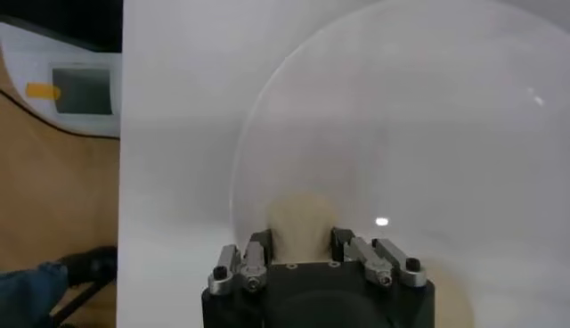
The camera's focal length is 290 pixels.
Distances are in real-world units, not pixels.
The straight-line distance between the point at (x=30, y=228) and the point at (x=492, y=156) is 1273 millimeters.
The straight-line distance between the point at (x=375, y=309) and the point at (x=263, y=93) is 180 millimeters.
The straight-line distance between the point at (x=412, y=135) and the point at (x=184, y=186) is 203 millimeters.
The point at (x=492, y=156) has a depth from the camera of 245 millimeters.
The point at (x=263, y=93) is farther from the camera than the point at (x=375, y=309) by 115 millimeters.
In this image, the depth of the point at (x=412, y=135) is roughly 247 millimeters.
